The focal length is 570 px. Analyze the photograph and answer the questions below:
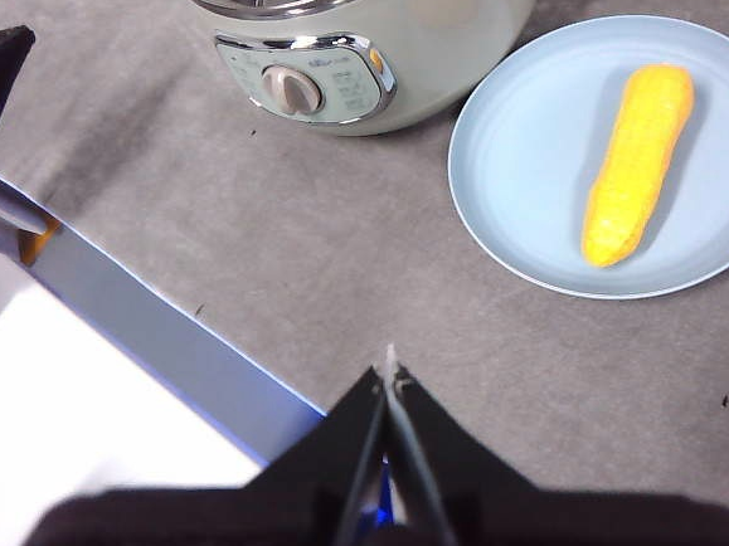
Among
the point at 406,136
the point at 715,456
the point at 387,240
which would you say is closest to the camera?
the point at 715,456

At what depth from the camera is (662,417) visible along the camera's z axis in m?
0.301

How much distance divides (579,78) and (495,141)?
0.235 ft

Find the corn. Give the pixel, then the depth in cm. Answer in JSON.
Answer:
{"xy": [636, 162], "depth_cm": 31.9}

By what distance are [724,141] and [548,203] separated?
0.109m

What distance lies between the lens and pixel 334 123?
39.6 cm

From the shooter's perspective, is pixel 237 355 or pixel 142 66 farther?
pixel 142 66

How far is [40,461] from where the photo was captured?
1.421 feet

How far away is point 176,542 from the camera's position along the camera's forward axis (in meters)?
0.053

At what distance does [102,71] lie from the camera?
58.6cm

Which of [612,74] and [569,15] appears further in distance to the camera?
[569,15]

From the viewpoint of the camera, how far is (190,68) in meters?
0.541

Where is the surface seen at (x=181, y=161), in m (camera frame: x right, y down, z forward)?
(-0.158, -0.097, 0.499)

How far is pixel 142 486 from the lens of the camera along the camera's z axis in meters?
0.393

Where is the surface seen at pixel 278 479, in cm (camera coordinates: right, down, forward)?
(-1.2, 2.9, 8.1)

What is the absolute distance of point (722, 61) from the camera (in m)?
0.347

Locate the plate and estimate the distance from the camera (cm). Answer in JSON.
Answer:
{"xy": [529, 133], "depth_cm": 38.7}

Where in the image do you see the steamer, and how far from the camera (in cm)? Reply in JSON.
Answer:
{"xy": [354, 44], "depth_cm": 33.1}

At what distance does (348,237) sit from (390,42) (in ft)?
0.454

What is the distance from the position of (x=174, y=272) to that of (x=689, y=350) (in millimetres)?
363
